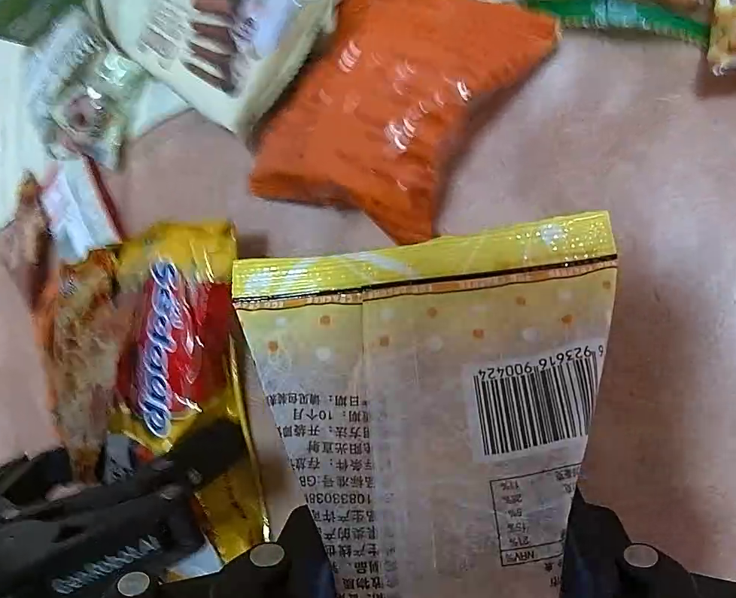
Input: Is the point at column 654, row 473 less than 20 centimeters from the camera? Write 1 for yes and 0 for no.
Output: 1
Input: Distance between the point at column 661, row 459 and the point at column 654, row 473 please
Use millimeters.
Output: 5
